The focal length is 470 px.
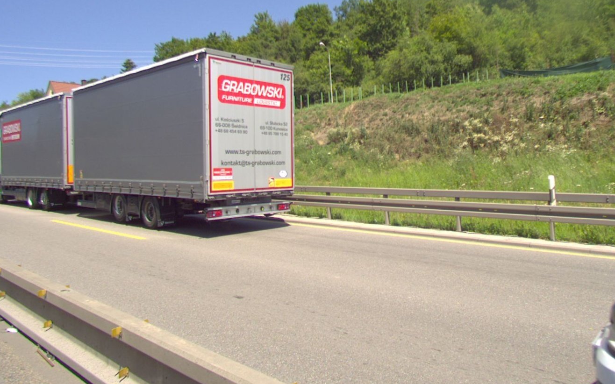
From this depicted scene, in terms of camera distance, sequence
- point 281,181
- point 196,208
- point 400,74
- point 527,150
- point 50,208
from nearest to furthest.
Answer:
point 281,181
point 196,208
point 50,208
point 527,150
point 400,74

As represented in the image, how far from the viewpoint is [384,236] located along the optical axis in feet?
33.3

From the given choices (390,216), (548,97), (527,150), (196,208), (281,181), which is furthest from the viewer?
(548,97)

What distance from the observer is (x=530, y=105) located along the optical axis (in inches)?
874

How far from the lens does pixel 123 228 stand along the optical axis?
12901mm

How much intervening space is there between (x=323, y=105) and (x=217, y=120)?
247 centimetres

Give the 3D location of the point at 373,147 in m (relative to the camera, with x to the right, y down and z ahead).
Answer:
(3.75, -2.48, 26.31)

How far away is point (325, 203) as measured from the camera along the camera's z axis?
41.7 ft

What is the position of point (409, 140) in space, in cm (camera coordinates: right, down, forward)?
(557, -271, 2506)

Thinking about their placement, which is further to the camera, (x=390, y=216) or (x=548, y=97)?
(x=548, y=97)

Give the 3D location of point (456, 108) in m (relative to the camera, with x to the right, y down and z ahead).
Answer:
(8.49, -4.63, 25.72)

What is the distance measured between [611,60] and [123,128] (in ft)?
130

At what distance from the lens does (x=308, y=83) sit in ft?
34.3

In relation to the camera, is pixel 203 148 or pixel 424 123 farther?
pixel 424 123

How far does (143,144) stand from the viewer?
1214 cm

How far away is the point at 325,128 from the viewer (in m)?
11.0

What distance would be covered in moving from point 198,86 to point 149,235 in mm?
3607

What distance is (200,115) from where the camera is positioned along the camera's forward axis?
1007 centimetres

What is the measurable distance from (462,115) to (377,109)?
6014mm

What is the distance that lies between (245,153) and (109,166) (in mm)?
6265

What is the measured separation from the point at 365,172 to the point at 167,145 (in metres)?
14.5

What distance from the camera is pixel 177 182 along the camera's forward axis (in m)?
10.9

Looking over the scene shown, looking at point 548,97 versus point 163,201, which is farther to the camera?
point 548,97
